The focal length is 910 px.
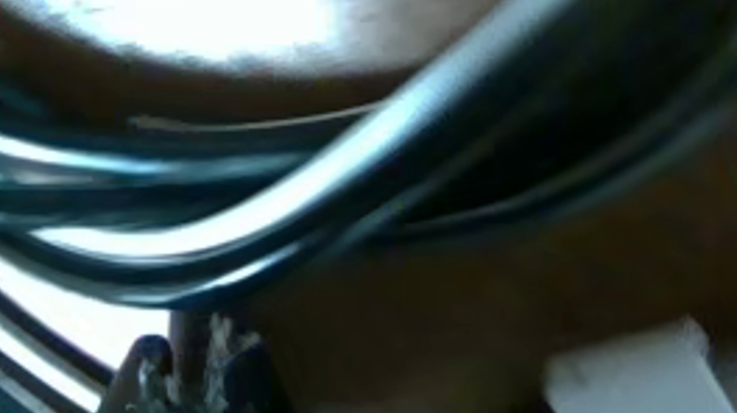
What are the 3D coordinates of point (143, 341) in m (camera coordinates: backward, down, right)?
(-0.092, 0.014, -0.023)

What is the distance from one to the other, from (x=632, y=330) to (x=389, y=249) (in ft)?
0.074

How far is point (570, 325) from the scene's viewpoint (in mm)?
90

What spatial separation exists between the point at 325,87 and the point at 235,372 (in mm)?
27

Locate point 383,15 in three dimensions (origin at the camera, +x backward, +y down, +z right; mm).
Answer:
(-80, -17, 1)

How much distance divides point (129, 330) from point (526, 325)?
4.1cm

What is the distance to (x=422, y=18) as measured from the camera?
0.079m

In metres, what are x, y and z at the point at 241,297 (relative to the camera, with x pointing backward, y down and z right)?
(-0.091, 0.009, -0.013)

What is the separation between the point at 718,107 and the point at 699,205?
1.0 cm

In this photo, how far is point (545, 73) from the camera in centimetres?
7.7

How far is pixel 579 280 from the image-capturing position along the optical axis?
0.290 ft

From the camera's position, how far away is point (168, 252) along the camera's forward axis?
89 mm

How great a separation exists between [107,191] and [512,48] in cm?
4.0

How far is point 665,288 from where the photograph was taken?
88mm

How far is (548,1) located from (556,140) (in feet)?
0.041

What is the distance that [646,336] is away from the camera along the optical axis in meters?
0.090

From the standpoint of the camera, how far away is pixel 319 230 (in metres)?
0.085

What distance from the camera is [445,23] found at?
3.13 inches
